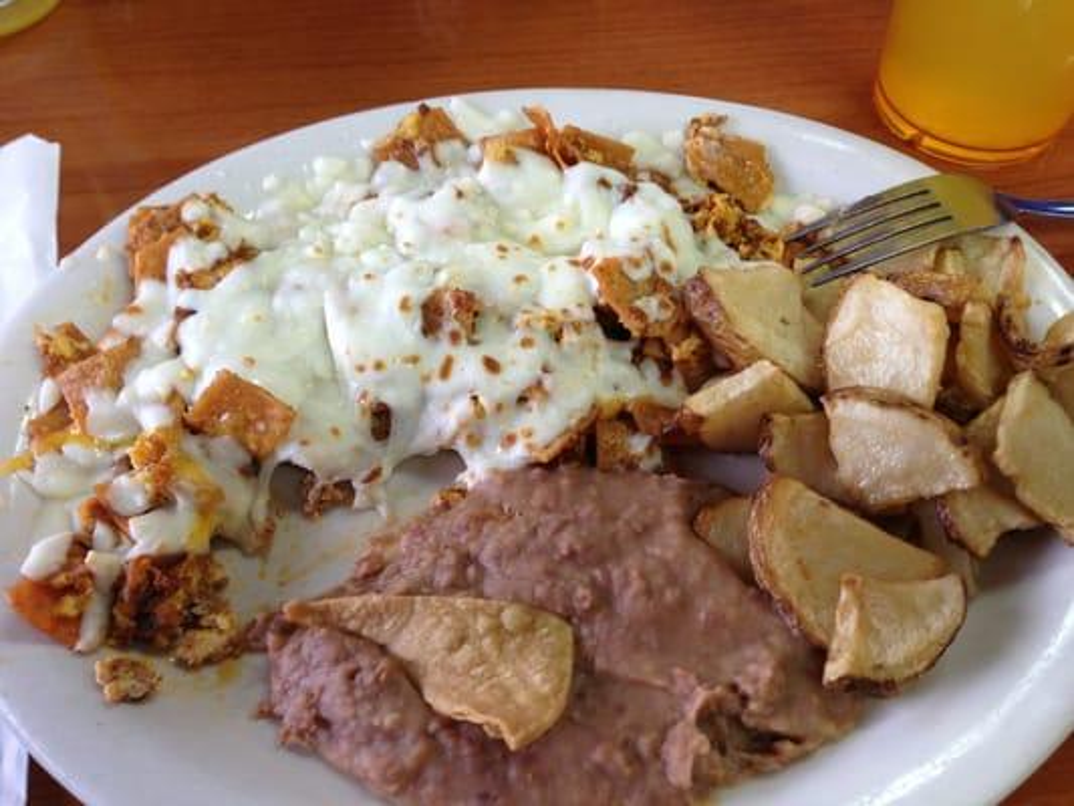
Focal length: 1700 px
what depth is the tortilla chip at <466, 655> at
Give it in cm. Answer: 43 centimeters
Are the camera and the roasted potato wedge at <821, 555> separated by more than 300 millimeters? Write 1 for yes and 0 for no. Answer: 1
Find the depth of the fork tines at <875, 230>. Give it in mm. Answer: 519 millimeters
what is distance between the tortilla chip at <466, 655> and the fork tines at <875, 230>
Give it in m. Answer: 0.19 meters
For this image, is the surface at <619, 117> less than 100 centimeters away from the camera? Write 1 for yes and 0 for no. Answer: 1
